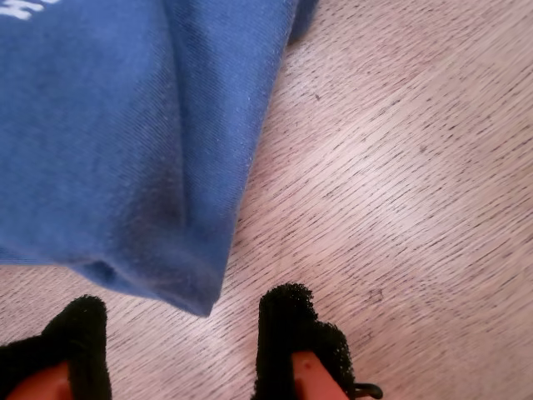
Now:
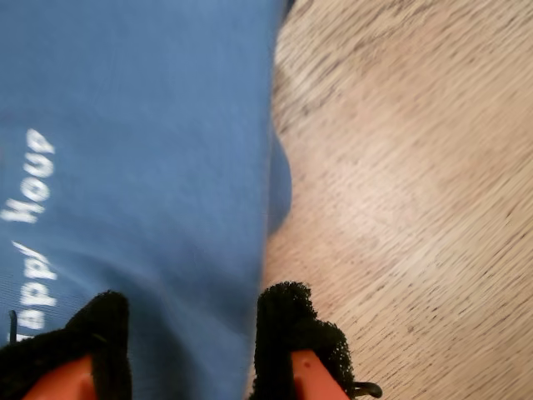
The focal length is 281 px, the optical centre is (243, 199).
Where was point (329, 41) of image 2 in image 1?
out of view
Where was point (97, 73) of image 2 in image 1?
out of view
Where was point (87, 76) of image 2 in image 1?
out of view
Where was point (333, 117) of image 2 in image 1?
out of view
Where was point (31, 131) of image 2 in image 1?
out of view
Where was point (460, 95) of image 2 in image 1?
out of view
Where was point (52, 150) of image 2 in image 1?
out of view
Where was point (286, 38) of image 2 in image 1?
out of view
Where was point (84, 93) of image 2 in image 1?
out of view
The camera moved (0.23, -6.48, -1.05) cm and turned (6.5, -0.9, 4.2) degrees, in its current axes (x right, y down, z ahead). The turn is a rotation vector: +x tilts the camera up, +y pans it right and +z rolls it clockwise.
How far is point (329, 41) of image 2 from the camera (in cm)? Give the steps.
Match in image 1: out of view, so can't triangulate
Depth ~ 12.8 cm
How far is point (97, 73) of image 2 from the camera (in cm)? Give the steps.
Match in image 1: out of view, so can't triangulate
Depth ~ 13.1 cm
